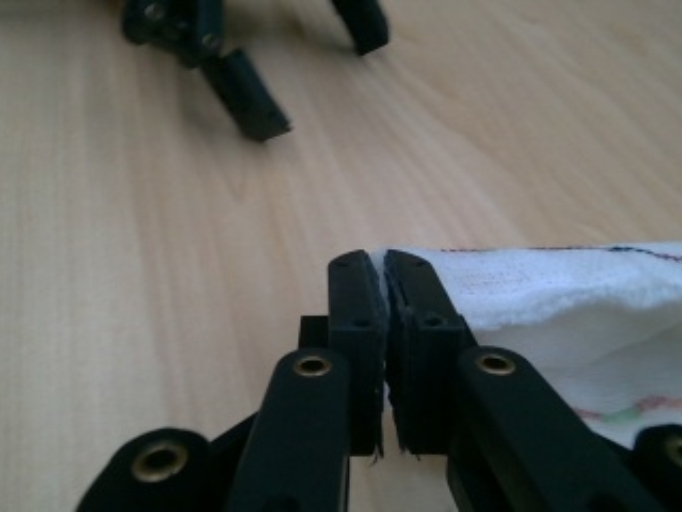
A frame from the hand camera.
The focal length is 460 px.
Q: For this image, determine the depth of the spot at (614, 169). (in millimeters) Roughly is fine.
A: 237 millimetres
Q: How far away does the spot at (111, 141) sit from the point where this was shot, in millimeters? Roughly is fine.
A: 199 millimetres
Q: Is the spot at (33, 380) nearer than 400 millimetres to the camera or not? Yes or no?
A: yes
